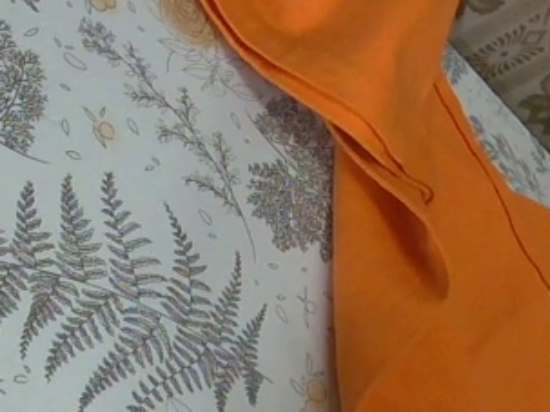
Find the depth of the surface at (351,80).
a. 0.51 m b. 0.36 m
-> b. 0.36 m
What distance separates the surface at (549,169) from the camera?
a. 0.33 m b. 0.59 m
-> b. 0.59 m
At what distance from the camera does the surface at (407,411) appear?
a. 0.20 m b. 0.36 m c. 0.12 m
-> b. 0.36 m
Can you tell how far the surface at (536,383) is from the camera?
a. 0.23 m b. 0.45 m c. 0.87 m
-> b. 0.45 m
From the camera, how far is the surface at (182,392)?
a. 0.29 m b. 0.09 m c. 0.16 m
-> a. 0.29 m
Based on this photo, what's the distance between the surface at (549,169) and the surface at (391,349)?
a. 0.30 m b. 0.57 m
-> a. 0.30 m
